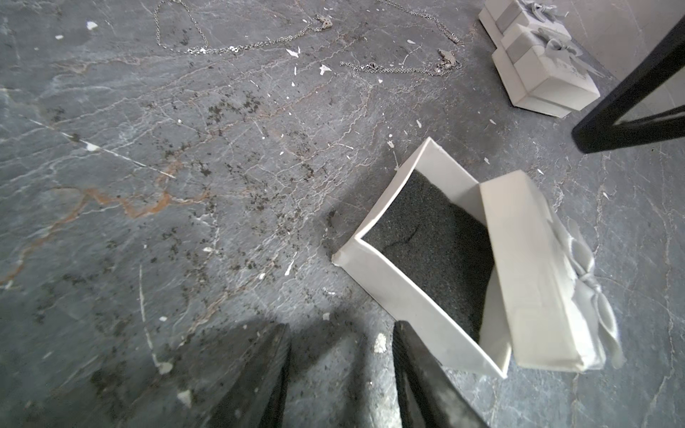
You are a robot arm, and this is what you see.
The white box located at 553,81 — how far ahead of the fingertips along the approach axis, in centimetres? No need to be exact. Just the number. 17
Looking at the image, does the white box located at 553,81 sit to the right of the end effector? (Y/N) Y
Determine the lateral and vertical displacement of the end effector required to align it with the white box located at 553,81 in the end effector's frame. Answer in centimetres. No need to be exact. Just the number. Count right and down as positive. 19, -8
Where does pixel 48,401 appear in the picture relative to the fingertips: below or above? below
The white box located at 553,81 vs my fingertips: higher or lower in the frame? higher
